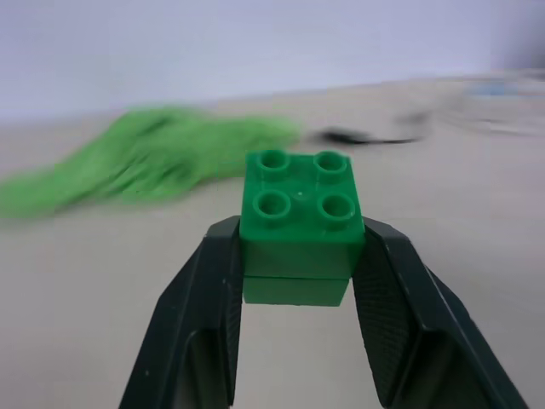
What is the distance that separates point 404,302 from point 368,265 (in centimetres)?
2.0

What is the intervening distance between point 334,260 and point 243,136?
29.9 cm

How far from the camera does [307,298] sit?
0.11 meters

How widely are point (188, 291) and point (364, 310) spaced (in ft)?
0.14

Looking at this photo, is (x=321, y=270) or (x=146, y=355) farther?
(x=321, y=270)

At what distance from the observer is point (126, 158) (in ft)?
1.23

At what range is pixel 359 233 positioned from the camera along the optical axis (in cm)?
8.4

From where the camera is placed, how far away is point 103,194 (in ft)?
1.06

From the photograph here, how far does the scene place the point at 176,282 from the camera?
0.07 meters

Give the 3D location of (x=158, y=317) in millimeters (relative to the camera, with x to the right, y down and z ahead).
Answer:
(-21, 21, 62)

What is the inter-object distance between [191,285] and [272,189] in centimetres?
3.7

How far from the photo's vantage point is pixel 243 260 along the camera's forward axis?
0.09 m

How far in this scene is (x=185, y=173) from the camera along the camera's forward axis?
34.7cm

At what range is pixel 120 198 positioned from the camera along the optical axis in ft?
1.07

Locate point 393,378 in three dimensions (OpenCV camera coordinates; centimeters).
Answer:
(2.4, 3.4, 6.6)

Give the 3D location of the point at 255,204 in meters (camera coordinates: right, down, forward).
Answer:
(-0.004, 0.000, 0.085)

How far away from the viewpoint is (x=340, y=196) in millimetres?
88

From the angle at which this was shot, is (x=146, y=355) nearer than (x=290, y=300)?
Yes

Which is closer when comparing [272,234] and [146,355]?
[146,355]

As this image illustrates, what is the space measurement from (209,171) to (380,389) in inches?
11.83

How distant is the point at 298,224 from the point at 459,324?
41 millimetres
